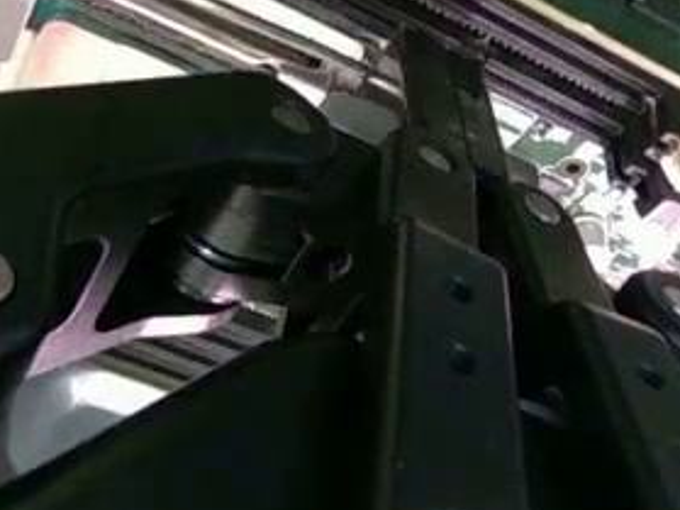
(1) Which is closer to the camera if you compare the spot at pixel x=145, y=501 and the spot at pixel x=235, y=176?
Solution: the spot at pixel x=145, y=501
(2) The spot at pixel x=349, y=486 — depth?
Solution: 72 millimetres
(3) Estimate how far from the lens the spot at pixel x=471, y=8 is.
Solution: 150 millimetres
